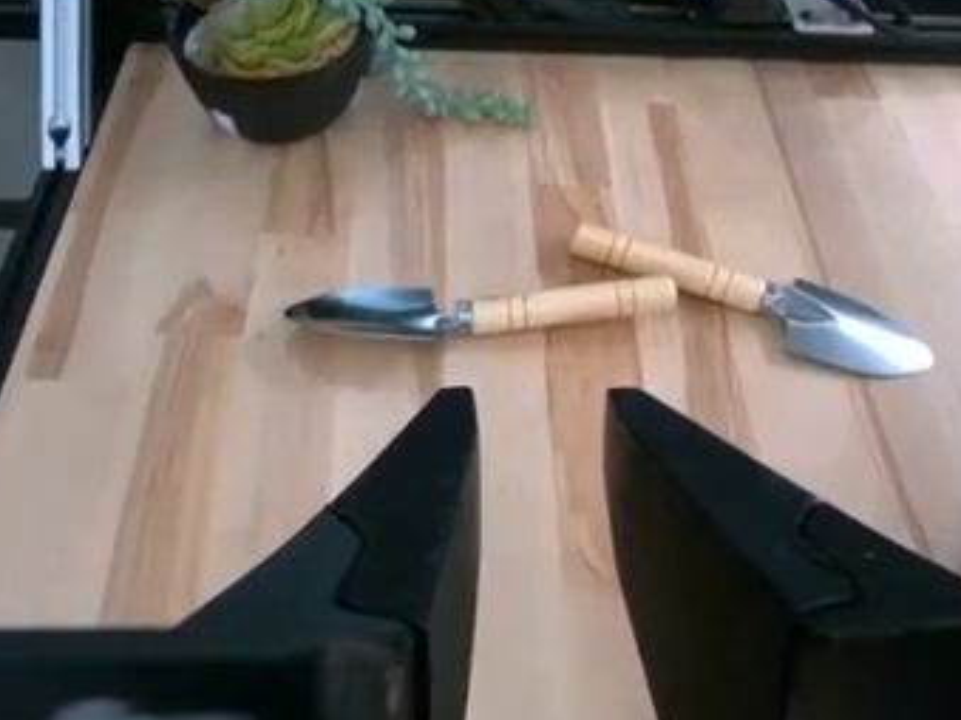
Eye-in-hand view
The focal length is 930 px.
How long is the silver blade near (846, 338) from one end to the other? No need to be exact. Reply in plain English.
At its longest, the silver blade near (846, 338) measures roughly 79 mm.

Give me the range from the camera to the silver blade near (846, 338). No need to be exact. Reply in plain English.
From the look of it, the silver blade near (846, 338) is 417 mm from the camera.

